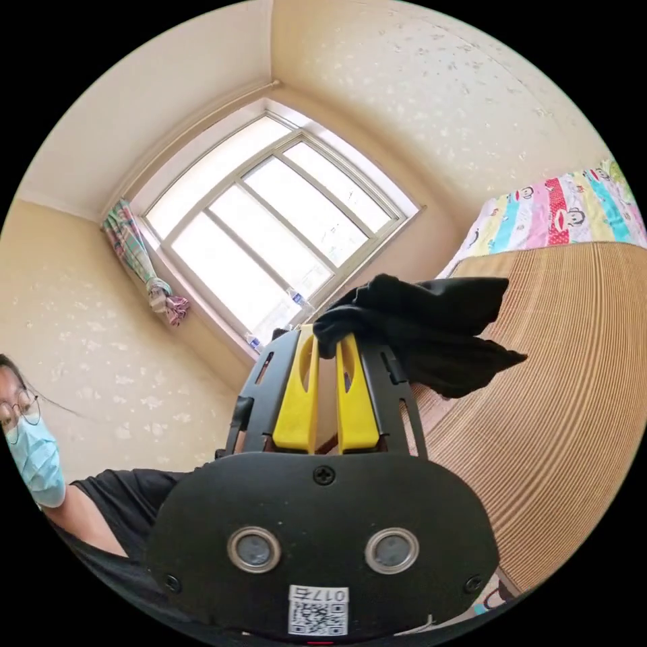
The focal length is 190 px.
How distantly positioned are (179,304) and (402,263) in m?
1.58

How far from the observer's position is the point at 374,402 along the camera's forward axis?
7.1 centimetres

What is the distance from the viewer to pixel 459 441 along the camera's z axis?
0.27 metres

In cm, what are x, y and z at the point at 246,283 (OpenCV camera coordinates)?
(-58.4, -35.8, 133.2)

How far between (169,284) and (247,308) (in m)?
0.65

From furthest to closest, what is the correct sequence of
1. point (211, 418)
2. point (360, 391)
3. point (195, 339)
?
point (195, 339) > point (211, 418) > point (360, 391)

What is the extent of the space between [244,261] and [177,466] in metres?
1.34

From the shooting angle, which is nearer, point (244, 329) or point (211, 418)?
point (211, 418)

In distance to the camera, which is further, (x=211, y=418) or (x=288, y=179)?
(x=288, y=179)

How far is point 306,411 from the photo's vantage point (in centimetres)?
6.9

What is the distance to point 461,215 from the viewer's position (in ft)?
3.67

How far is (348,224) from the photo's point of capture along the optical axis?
136.9cm

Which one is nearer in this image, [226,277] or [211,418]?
[211,418]

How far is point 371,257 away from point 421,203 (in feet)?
2.25

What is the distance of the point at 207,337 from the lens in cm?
121.7

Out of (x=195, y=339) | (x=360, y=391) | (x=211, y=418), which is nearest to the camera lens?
(x=360, y=391)

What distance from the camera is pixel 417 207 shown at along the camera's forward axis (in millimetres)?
1192

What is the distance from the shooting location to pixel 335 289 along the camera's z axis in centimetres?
130.8

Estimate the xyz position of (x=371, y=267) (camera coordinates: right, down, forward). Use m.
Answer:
(0.327, -0.429, 1.209)

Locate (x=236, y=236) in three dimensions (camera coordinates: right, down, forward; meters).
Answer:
(-0.677, -0.726, 1.268)

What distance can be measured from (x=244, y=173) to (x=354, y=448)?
1.90 m

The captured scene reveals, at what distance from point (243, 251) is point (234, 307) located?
44.0 cm

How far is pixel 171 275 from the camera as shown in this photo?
1102 millimetres
